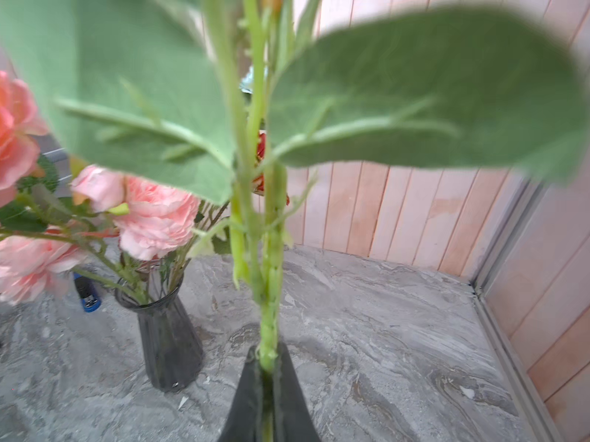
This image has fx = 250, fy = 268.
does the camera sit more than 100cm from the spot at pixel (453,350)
No
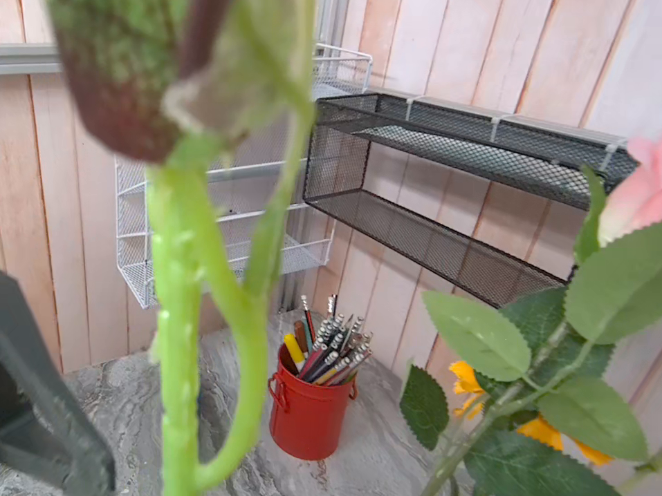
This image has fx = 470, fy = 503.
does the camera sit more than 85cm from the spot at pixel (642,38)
No
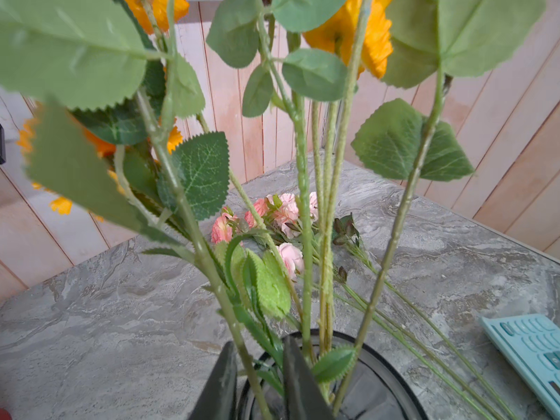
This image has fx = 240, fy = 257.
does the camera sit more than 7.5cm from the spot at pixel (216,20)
Yes
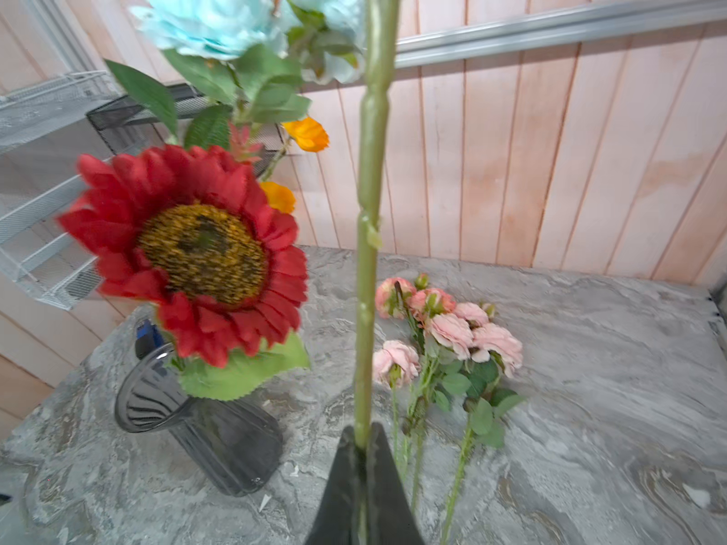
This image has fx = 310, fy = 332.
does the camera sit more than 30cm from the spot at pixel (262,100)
No
